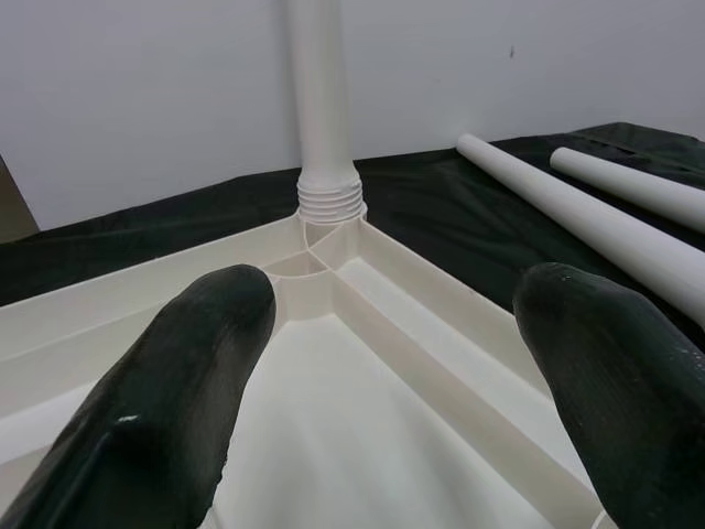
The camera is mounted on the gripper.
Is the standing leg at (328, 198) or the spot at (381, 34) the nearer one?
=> standing leg at (328, 198)
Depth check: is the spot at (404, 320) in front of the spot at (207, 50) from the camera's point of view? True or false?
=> true
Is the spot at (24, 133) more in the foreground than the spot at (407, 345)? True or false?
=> false
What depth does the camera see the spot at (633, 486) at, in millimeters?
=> 64
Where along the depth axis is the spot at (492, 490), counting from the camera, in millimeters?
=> 194
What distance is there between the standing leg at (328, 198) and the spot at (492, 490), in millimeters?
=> 214
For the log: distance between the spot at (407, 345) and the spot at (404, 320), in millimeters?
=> 40
